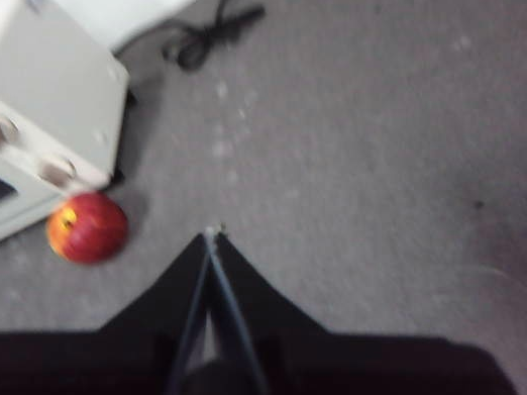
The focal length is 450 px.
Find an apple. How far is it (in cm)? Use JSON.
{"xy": [88, 227], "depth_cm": 43.6}
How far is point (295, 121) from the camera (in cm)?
43.4
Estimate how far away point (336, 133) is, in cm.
39.5
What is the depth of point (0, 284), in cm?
56.5
